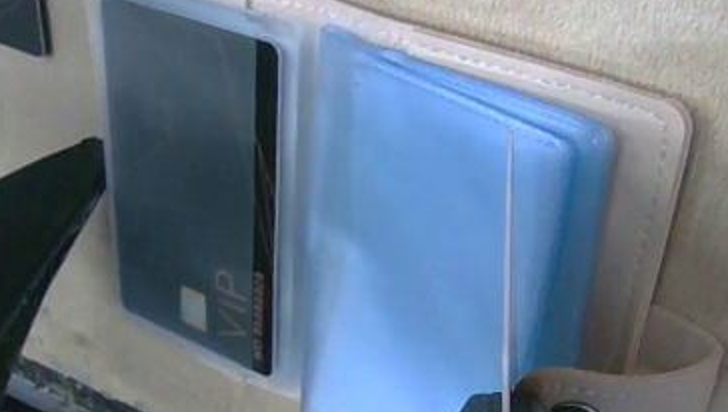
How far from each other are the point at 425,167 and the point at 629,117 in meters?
0.044

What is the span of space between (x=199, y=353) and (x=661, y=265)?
134mm

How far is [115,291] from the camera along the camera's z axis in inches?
10.98

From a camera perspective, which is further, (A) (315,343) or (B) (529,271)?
(A) (315,343)

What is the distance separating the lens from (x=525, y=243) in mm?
165

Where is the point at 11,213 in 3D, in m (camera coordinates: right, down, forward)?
(-0.088, 0.002, 0.240)

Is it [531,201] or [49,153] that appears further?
[49,153]

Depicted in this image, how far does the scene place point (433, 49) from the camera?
0.574 feet

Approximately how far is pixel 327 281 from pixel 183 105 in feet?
0.175

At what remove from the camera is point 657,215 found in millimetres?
154

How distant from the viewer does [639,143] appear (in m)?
0.152

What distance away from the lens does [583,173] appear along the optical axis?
15.4cm

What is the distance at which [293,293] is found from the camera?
216 millimetres

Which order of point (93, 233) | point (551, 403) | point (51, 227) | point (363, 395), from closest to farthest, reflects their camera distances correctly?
1. point (551, 403)
2. point (363, 395)
3. point (51, 227)
4. point (93, 233)

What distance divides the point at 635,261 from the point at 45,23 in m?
0.177

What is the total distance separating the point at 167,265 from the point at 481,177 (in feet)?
0.341

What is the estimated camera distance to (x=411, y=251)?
0.609 feet

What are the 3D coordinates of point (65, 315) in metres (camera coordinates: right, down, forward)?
(-0.095, 0.036, 0.303)

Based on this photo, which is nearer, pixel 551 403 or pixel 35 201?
pixel 551 403

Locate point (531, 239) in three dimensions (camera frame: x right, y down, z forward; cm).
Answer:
(3.2, 0.6, 16.3)

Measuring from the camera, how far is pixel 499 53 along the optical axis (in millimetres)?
166

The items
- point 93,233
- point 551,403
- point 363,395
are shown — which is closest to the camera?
point 551,403

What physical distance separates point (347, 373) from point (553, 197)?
0.254 ft
